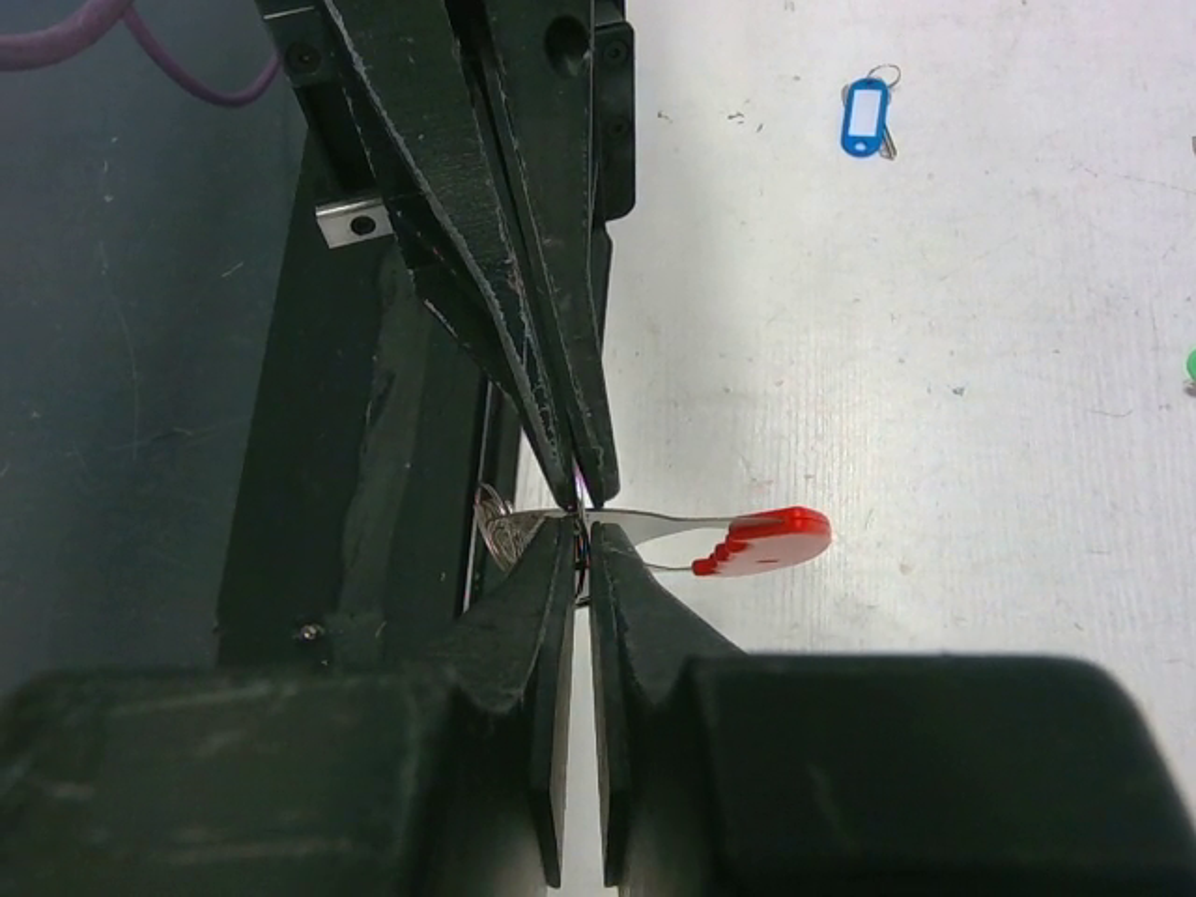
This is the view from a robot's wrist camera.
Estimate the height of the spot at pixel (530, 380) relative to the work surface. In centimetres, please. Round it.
24cm
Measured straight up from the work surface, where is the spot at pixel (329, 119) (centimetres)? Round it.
24cm
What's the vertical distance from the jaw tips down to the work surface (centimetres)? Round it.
22cm
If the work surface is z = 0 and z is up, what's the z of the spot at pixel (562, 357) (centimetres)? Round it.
24cm
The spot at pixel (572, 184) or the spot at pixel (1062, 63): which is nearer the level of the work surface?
the spot at pixel (1062, 63)
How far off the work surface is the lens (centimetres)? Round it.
37cm
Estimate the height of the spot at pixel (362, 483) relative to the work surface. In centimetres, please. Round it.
0cm
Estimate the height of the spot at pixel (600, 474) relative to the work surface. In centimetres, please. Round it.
23cm
